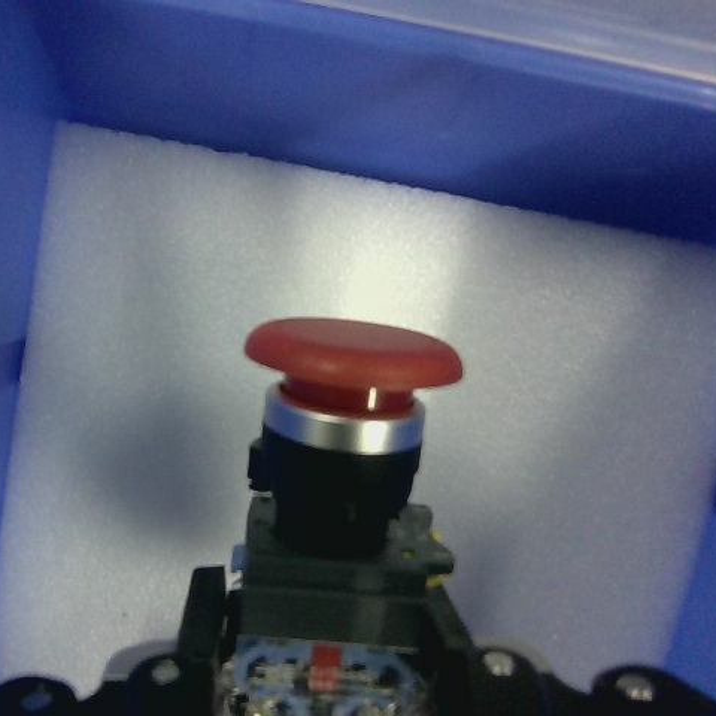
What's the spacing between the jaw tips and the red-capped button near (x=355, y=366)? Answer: Around 68 millimetres to the red-capped button near (x=355, y=366).
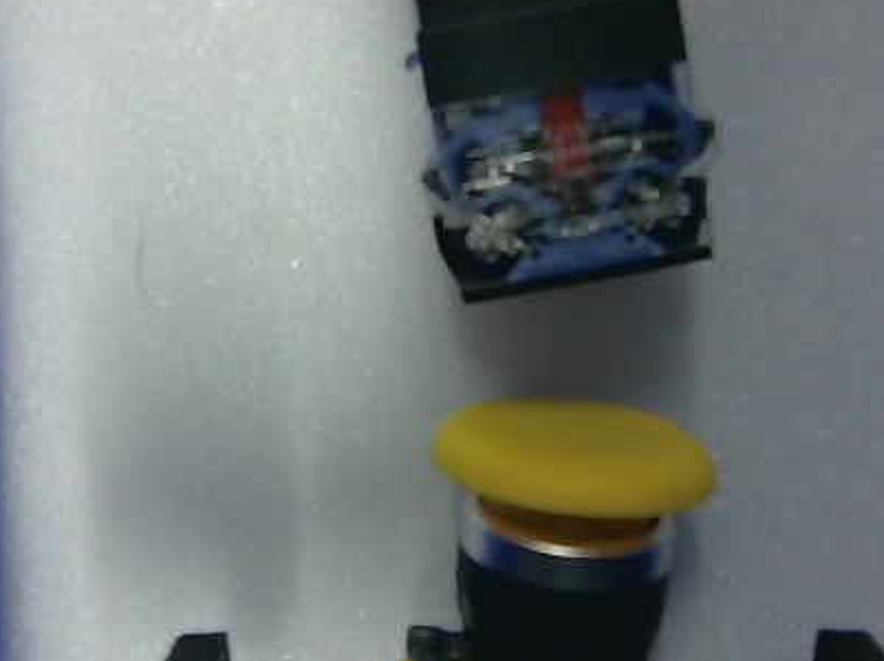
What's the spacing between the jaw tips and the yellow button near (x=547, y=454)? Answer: Around 43 millimetres to the yellow button near (x=547, y=454).
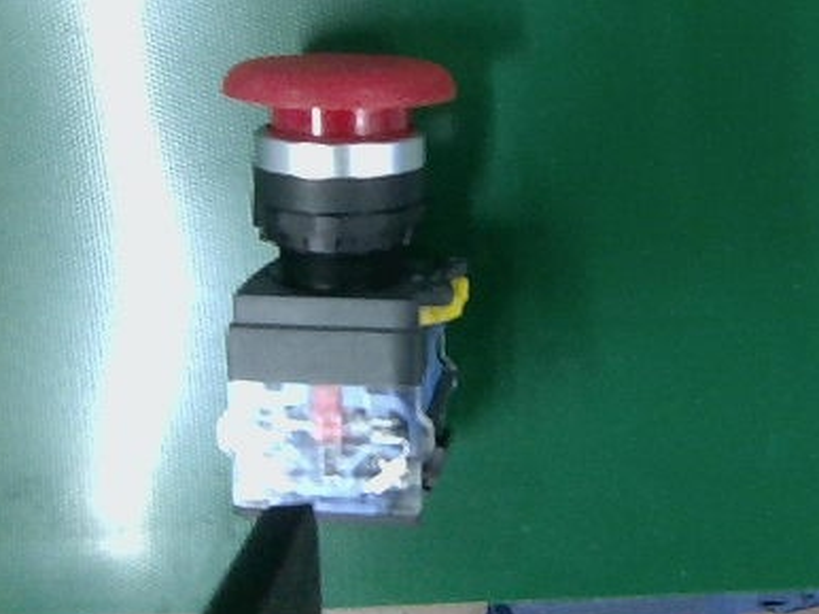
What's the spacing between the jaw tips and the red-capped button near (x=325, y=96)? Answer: Around 83 millimetres to the red-capped button near (x=325, y=96).
